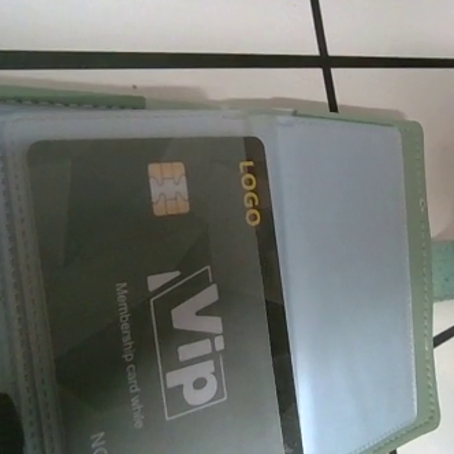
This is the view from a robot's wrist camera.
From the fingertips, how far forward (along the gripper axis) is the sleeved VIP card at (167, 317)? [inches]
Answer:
approx. 0.9 inches
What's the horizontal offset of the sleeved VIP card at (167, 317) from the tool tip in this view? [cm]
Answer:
left 2.3 centimeters
